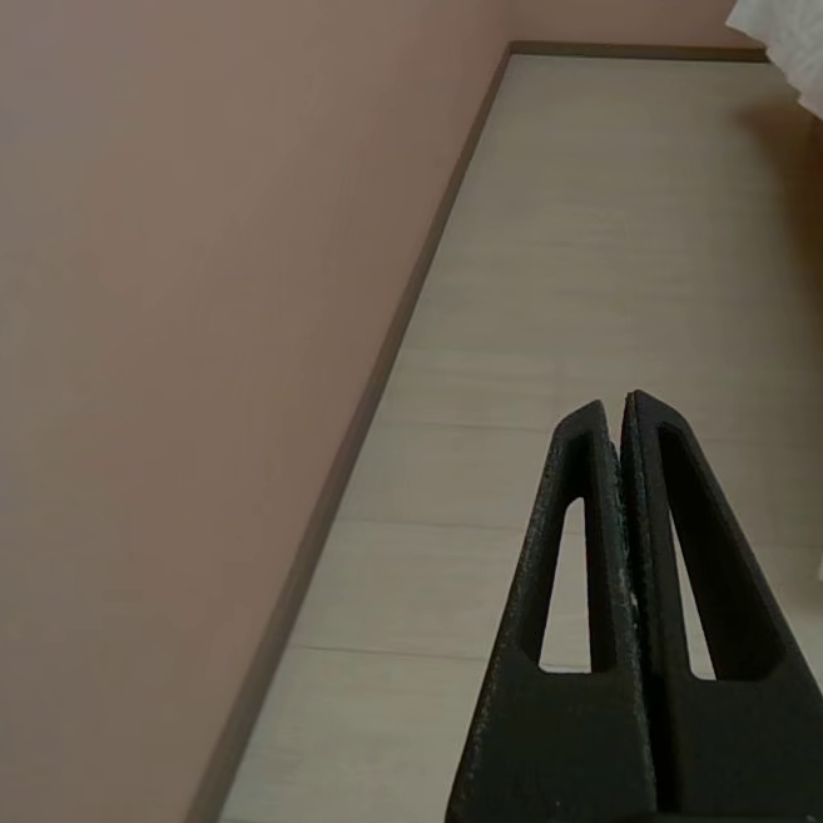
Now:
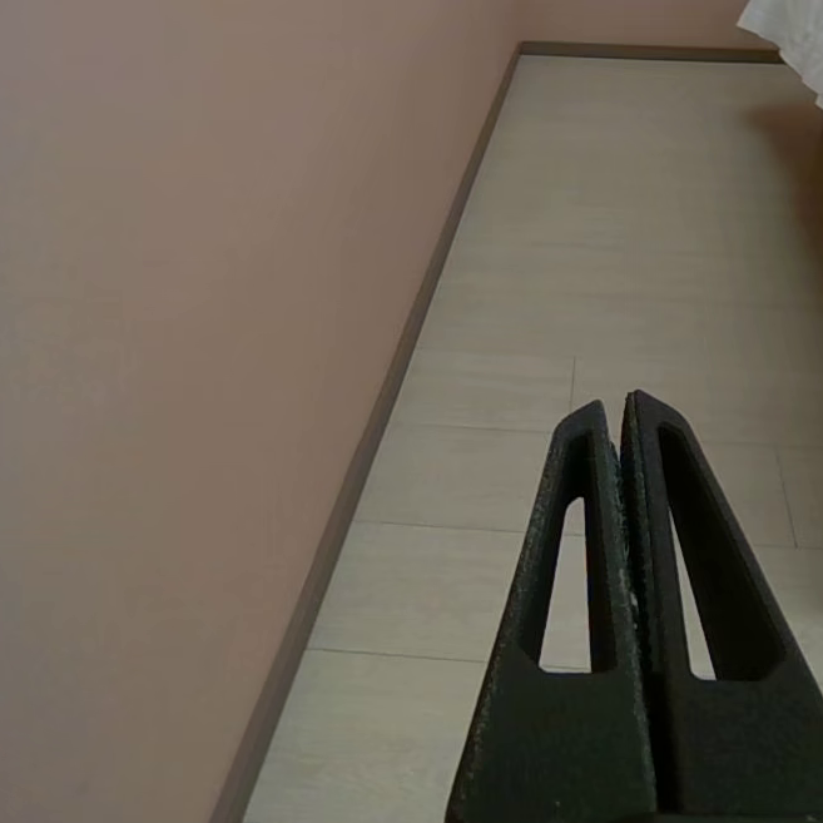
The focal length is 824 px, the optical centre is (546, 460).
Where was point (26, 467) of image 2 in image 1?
out of view
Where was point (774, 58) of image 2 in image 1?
[761, 57]
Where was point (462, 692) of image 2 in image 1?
[443, 688]
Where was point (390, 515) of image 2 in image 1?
[373, 513]
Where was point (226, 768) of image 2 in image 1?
[204, 764]
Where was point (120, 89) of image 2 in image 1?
[89, 88]
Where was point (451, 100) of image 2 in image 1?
[438, 99]
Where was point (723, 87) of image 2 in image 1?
[713, 85]
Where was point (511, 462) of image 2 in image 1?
[495, 460]
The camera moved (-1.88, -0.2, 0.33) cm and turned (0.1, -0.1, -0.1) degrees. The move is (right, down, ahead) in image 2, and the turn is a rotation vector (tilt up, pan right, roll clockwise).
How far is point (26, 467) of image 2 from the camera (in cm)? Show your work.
In image 1: out of view, so can't triangulate
Estimated depth ≈ 43.0 cm
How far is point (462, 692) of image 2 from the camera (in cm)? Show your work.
In image 1: (443, 688)
Lens distortion: small
With the camera's turn undone = (443, 688) rotated by (-0.1, 0.1, 0.1) degrees = (444, 689)
Disparity in x = 444 - 462 = -18 px
Pixels from centre = 444 - 546 = -102 px
Depth = (focal length * move right - pixels from centre * move ahead) / disparity = (824 * (-1.88) - (-102) * 0.33) / (-18) = (-1549.12 - (-33.66)) / (-18) = -1515.46 / (-18) = 84.2 cm
